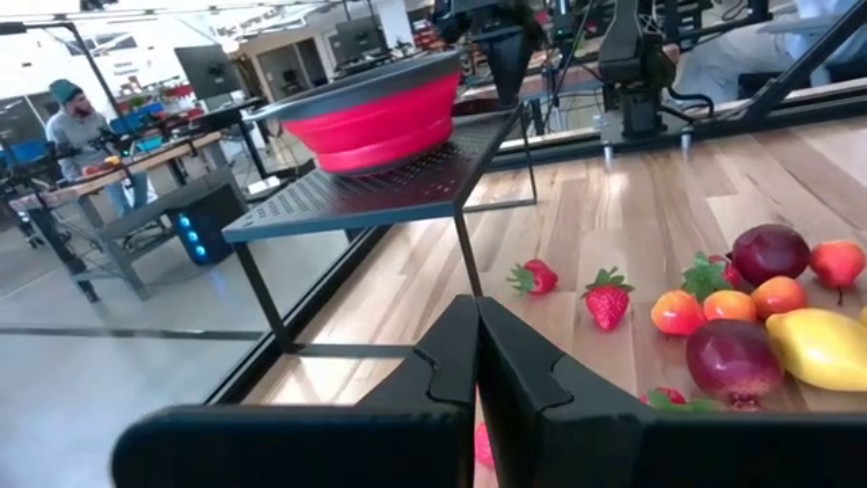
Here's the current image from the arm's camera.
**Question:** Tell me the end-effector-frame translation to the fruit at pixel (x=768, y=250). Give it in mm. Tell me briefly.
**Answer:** You'd move 245 millimetres right, 60 millimetres down and 218 millimetres forward.

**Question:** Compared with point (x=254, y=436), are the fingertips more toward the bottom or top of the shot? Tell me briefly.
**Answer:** The fingertips are nearer the top of the shot than point (x=254, y=436).

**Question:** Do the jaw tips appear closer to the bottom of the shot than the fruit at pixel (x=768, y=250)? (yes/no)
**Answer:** Yes.

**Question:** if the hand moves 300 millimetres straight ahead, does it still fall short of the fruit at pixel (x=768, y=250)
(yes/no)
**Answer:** no

